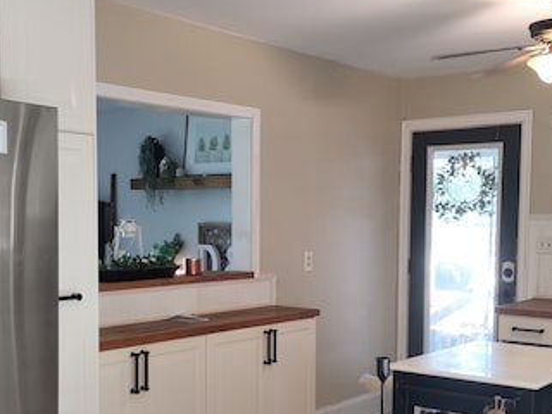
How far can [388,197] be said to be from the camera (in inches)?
233

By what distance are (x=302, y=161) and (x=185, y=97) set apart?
1.07 meters

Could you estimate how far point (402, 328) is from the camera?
5963 mm

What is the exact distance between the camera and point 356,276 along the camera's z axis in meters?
5.59

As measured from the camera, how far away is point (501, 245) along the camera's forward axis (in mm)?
5573

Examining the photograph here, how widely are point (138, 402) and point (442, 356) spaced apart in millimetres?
1342

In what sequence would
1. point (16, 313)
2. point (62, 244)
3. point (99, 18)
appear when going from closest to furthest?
1. point (16, 313)
2. point (62, 244)
3. point (99, 18)

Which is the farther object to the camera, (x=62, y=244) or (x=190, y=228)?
(x=190, y=228)

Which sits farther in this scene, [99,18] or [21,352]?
[99,18]

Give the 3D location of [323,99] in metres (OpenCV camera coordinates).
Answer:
(0.31, -0.69, 5.30)

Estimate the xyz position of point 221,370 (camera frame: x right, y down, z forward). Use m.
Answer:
(-0.27, 0.81, 3.98)

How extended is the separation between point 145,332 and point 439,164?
3.00 m

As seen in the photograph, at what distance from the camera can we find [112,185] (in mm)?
7493

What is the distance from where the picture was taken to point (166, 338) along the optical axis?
3.66m

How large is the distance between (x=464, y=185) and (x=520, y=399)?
3115 millimetres

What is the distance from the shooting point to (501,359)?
3.21m

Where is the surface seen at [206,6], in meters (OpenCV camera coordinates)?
(-0.34, -0.97, 4.06)

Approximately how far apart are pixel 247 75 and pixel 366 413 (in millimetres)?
2504

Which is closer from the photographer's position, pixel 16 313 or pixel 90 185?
pixel 16 313

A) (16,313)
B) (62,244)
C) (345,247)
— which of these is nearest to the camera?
(16,313)

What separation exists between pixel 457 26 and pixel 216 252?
289 centimetres

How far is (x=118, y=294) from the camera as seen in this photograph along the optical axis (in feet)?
12.9

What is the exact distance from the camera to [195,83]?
4380 millimetres
